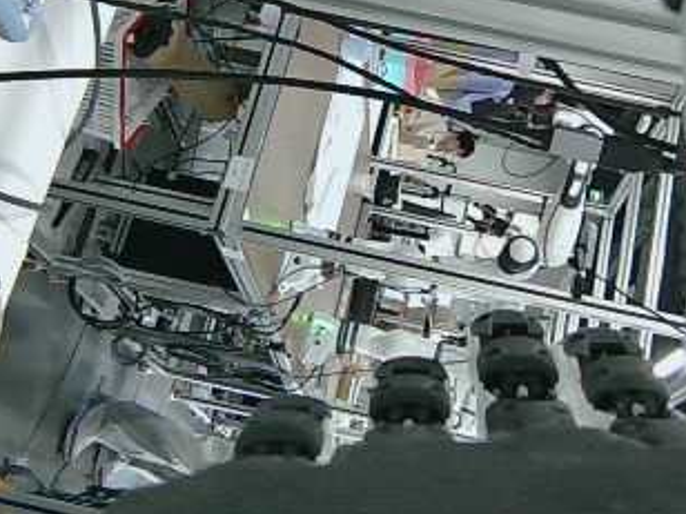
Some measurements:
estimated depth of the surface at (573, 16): 47.8 centimetres
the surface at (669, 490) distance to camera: 10.8 centimetres
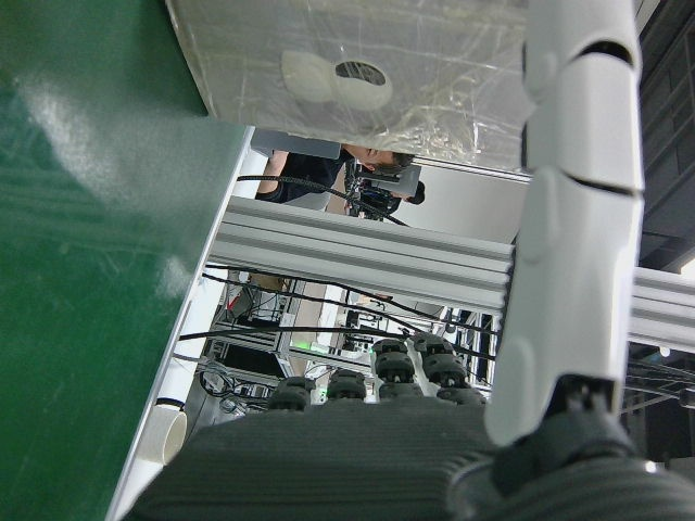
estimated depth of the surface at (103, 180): 17.9 centimetres
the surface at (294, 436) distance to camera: 10.1 centimetres
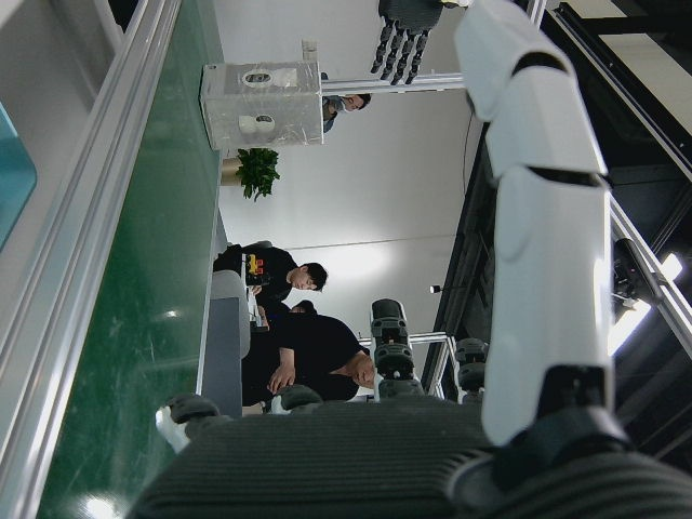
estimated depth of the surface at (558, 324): 9.0 centimetres
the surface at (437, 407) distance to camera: 11.7 centimetres
